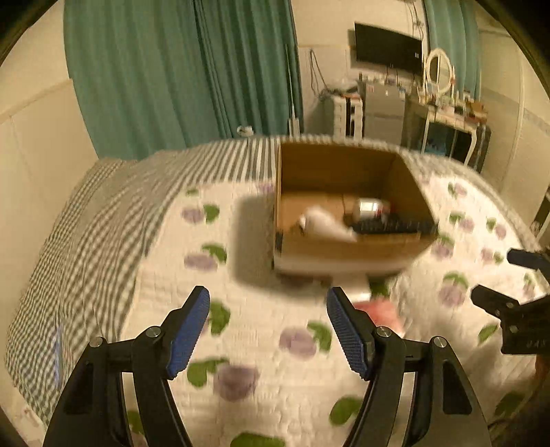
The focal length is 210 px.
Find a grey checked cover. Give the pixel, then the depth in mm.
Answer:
[85,220], 372 mm

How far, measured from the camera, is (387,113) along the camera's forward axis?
1405mm

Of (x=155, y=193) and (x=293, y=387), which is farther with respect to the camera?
(x=155, y=193)

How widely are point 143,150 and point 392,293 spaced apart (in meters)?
1.352

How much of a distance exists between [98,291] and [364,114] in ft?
6.519

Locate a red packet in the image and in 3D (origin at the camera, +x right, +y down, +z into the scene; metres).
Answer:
(377, 311), at (0.156, 0.106, 0.253)

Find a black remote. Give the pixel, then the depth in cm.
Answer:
(392,227), 25.8 cm

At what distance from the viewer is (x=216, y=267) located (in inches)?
11.44

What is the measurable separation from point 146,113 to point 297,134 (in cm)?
156.2

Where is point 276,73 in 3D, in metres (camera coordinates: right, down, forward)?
(0.103, -1.621, 1.666)

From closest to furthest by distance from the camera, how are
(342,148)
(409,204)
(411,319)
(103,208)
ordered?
(411,319) < (409,204) < (342,148) < (103,208)

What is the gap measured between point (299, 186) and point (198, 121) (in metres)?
1.675

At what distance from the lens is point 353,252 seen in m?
0.229

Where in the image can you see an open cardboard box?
(347,245)

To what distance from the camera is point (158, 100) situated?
103.7cm

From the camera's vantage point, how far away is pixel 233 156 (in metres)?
0.517

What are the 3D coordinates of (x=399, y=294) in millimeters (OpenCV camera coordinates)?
(196, 87, 259)

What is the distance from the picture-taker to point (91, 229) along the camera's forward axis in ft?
1.124

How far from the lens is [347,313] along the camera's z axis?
0.088 meters

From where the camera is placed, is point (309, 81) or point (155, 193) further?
point (309, 81)

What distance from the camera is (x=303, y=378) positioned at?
18.7 cm

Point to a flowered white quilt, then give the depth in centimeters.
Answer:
(261,330), 23.4 centimeters

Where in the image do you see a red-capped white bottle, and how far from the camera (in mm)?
(371, 206), 326 mm
